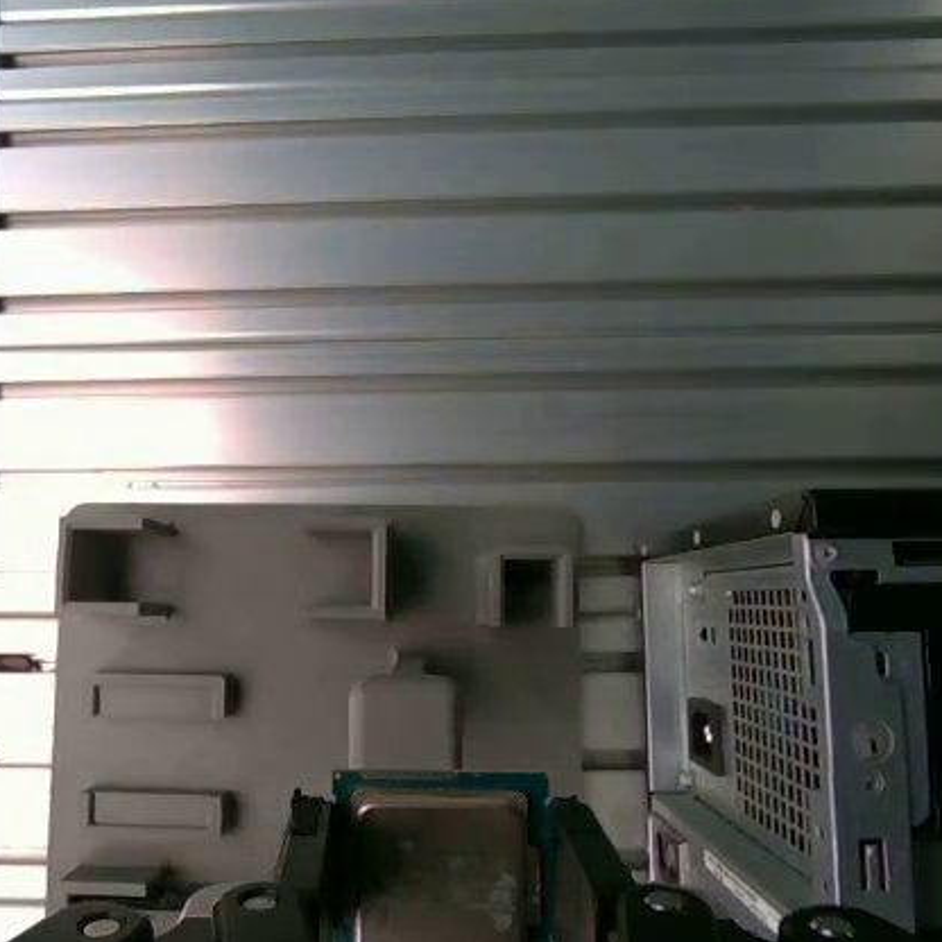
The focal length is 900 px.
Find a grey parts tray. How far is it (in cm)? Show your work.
Location: (252, 651)
Edge pixels: (57, 706), (578, 706)
Span in the image = 578 - 57 = 521 px
Physical span ≈ 21.6 cm
Distance from the camera = focal length × physical span / span in the image = 900 × 21.6 / 521 = 37.3 cm
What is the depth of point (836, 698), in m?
0.199
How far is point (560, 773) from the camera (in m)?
0.362
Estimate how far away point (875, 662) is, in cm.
20.0
